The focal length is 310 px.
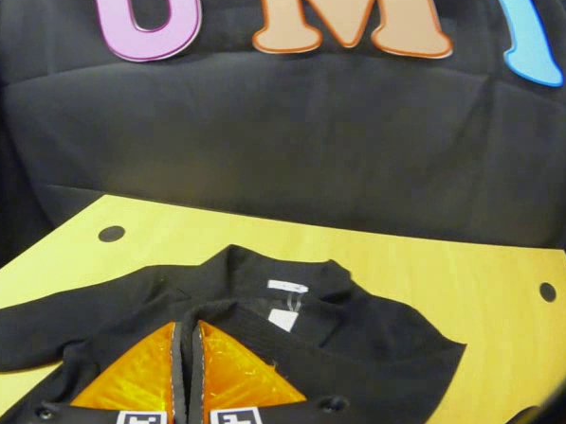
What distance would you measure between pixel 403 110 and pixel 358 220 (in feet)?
0.85

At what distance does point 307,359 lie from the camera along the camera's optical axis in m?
0.31

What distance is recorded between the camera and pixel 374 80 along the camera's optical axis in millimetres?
495

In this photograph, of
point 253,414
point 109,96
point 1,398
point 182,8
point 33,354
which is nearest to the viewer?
point 253,414

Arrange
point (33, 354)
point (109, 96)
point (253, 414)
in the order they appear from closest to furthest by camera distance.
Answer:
point (253, 414), point (33, 354), point (109, 96)

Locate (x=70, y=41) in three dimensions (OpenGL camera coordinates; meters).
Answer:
(-0.459, 0.489, -0.517)

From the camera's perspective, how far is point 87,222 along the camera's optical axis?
0.58m

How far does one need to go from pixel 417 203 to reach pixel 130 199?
65.2 centimetres

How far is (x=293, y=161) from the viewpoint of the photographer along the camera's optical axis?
60.3cm

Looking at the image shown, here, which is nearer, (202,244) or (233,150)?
(202,244)

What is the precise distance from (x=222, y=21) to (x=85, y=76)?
0.37 metres

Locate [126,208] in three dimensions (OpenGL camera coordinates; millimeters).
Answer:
(-353, 11, -650)

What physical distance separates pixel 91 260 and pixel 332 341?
0.42 meters

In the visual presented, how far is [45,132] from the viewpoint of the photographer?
0.66m

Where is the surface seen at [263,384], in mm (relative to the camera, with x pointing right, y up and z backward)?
(-2, -66, -92)

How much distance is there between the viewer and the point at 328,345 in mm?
338

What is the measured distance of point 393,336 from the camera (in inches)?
13.75

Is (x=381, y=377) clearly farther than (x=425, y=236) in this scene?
No

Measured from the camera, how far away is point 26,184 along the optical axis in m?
0.77

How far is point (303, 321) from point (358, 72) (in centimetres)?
45.4

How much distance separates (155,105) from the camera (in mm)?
588

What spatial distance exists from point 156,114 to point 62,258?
0.40m

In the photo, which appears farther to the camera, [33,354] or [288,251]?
[288,251]
